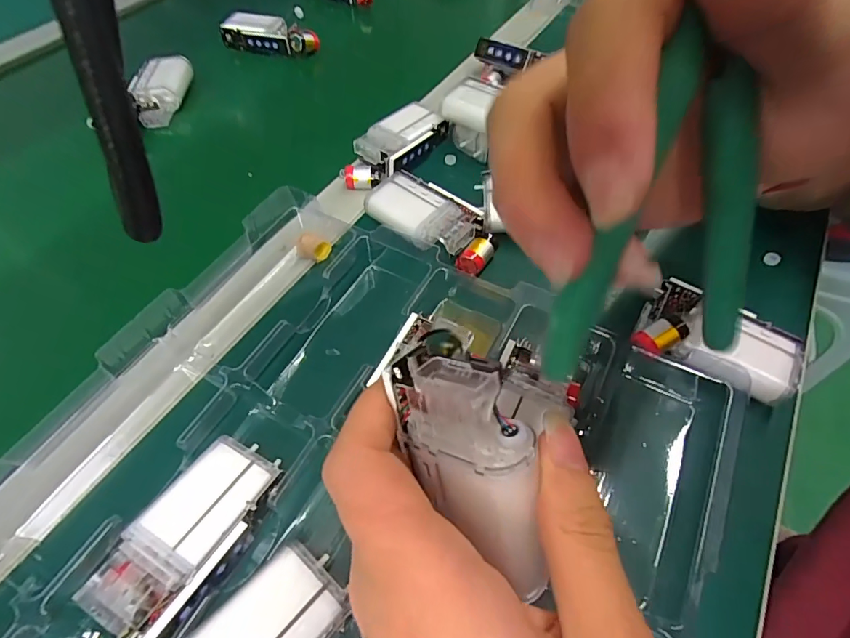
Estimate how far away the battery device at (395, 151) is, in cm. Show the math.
Opposite edges: (344, 182), (447, 120)
Real size: about 9.5 cm
Size in pixels = sqrt((447 - 344)^2 + (182 - 120)^2) = 120 px
Focal length: about 440 px
Distance from the camera = focal length * real size / size in pixels = 440 * 9.5 / 120 = 34.8 cm
